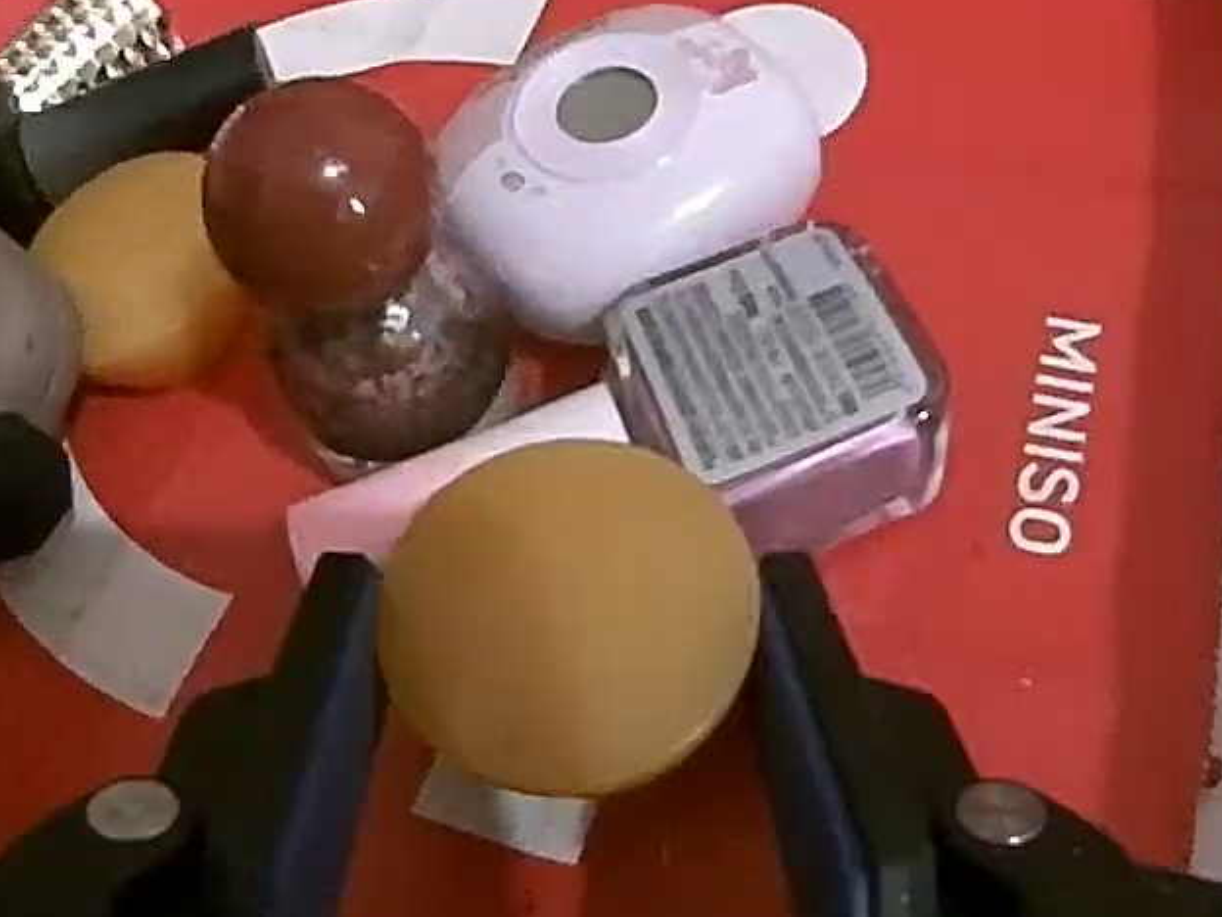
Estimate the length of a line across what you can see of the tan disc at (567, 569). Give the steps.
Physical size ≈ 3.5 cm
Opposite edges: (567, 441), (567, 796)
Apparent size = 796 - 441 = 355 px
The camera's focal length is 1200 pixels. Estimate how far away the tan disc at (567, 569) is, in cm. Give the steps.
Distance from the camera = focal length · physical size / apparent size = 1200 · 3.5 / 355 = 11.8 cm
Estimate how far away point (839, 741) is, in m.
0.086
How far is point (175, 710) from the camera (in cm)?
13.9
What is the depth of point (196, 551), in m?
0.154
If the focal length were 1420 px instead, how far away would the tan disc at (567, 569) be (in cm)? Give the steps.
Distance from the camera = focal length · physical size / apparent size = 1420 · 3.5 / 355 = 14.0 cm
